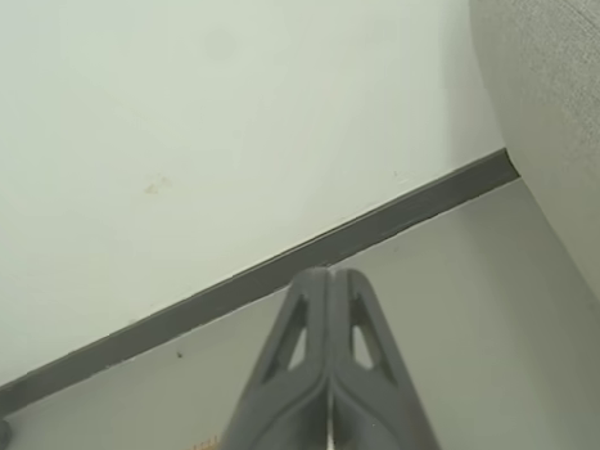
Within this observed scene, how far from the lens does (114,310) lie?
32.43 inches

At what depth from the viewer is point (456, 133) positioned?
0.691 meters

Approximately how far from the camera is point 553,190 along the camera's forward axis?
0.453 metres

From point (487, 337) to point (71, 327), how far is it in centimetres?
53.6

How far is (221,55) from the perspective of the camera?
2.045 ft

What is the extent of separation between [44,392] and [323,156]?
542 millimetres

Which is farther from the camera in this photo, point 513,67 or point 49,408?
point 49,408

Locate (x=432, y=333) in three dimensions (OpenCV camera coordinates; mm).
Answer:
(140, 114, 645)

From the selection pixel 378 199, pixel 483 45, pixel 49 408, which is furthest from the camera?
pixel 49 408

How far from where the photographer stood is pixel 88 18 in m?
0.595

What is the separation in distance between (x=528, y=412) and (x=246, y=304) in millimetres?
403

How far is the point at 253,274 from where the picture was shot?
79.8cm

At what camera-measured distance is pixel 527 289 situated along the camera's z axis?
2.039 ft

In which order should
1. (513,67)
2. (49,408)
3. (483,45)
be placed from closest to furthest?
1. (513,67)
2. (483,45)
3. (49,408)

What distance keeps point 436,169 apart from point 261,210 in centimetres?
20.9

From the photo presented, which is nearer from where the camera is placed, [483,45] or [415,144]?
[483,45]

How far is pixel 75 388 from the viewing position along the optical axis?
0.890m

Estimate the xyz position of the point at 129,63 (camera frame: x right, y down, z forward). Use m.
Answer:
(-0.161, -0.153, 0.624)

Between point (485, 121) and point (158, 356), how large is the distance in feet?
1.692

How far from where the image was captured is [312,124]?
675 millimetres

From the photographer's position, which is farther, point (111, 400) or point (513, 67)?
point (111, 400)

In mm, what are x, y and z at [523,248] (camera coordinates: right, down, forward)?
(242, 25, 659)

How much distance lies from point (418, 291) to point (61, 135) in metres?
0.410
